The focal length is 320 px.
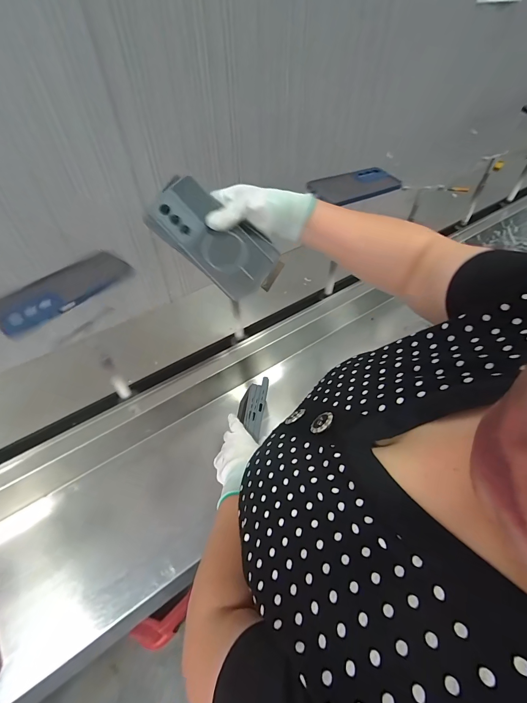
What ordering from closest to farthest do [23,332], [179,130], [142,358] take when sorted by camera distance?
[23,332], [179,130], [142,358]

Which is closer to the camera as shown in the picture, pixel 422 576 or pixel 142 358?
pixel 422 576

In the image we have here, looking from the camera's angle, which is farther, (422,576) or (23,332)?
(23,332)

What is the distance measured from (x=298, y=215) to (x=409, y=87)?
902mm

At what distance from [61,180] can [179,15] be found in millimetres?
314

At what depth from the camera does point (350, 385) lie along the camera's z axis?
32.3cm

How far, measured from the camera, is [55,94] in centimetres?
43.5

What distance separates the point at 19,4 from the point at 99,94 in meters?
0.11

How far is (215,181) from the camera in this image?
25.48 inches

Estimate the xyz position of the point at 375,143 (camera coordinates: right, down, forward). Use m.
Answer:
(0.403, -0.759, 1.143)

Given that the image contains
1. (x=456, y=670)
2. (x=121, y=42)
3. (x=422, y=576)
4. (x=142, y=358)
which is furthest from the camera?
(x=142, y=358)

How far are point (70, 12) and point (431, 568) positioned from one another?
2.260 feet

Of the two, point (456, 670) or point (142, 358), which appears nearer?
point (456, 670)

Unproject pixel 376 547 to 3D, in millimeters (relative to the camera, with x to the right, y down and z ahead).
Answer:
(64, 111, 189)

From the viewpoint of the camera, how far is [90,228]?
1.903 feet

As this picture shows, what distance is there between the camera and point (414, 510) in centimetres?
19.1

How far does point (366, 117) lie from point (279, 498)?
1.19 metres

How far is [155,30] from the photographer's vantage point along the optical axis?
18.23 inches

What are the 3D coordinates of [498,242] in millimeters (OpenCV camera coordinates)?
(710, -337, 979)

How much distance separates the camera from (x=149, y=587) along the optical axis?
49.7 centimetres

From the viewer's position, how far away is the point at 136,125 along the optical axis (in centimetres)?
51.9

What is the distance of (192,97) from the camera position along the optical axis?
21.80 inches

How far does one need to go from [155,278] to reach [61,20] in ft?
1.41
